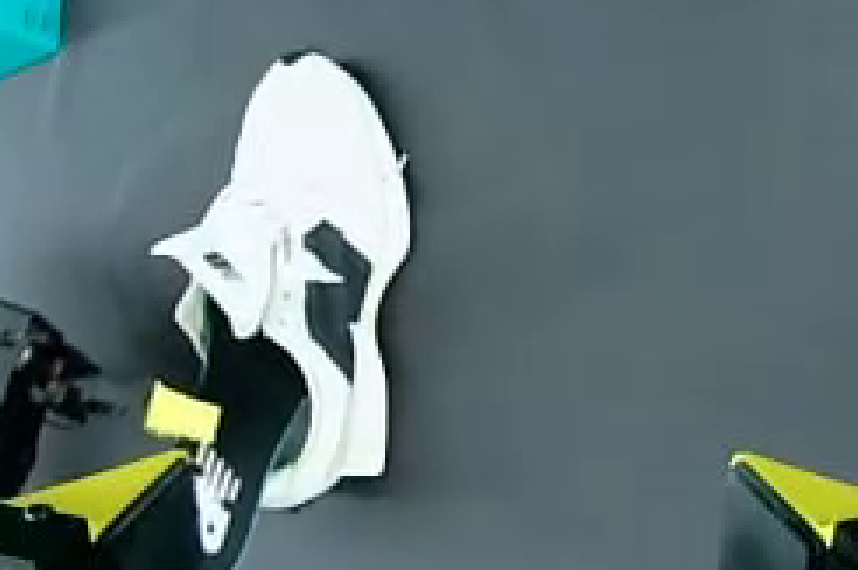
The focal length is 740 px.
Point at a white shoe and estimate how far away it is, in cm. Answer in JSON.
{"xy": [295, 250], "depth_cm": 41.8}
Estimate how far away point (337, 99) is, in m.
0.458
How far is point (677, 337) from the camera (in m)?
0.424
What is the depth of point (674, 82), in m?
0.435
